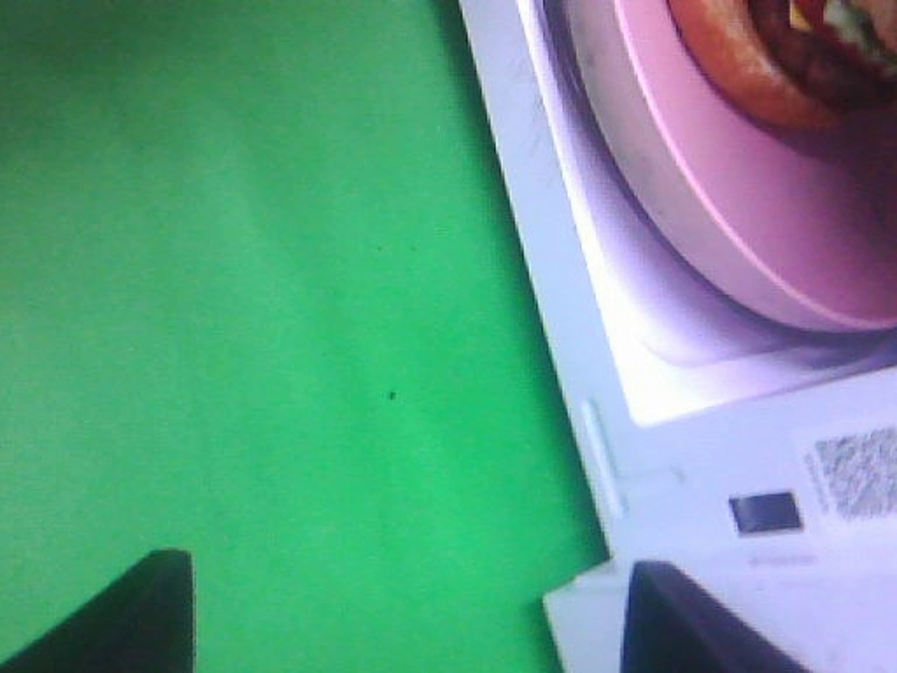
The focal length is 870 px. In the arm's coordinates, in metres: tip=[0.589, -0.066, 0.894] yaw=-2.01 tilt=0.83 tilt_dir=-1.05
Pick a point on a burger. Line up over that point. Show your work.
Burger: pixel (787, 44)
Spot straight below the gripper: (132, 633)
Error right in the image ≈ 0.174 m
Error up in the image ≈ 0.192 m
Image right, in the arm's axes = (cos(yaw), sin(yaw)) = (cos(-2.01), sin(-2.01)) = (-0.425, -0.905)
Image up, in the arm's axes = (-sin(yaw), cos(yaw)) = (0.905, -0.425)
Move = error right * image right + error up * image up = 0.174 * (-0.425, -0.905) + 0.192 * (0.905, -0.425) = (0.100, -0.239) m
Target = tip + move = (0.589, -0.066) + (0.100, -0.239) = (0.689, -0.305) m
Length of the move = sqrt(0.100^2 + (-0.239)^2) = 0.259 m
Already lined up (within 0.02 m)? 0.259 >= 0.02, so no
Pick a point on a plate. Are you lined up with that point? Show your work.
Plate: pixel (769, 228)
Spot straight below the gripper: (132, 633)
Error right in the image ≈ 0.189 m
Error up in the image ≈ 0.137 m
Image right, in the arm's axes = (cos(yaw), sin(yaw)) = (cos(-2.01), sin(-2.01)) = (-0.425, -0.905)
Image up, in the arm's axes = (-sin(yaw), cos(yaw)) = (0.905, -0.425)
Move = error right * image right + error up * image up = 0.189 * (-0.425, -0.905) + 0.137 * (0.905, -0.425) = (0.044, -0.229) m
Target = tip + move = (0.589, -0.066) + (0.044, -0.229) = (0.633, -0.295) m
Length of the move = sqrt(0.044^2 + (-0.229)^2) = 0.233 m
Lined up (within 0.02 m)? 0.233 >= 0.02, so no
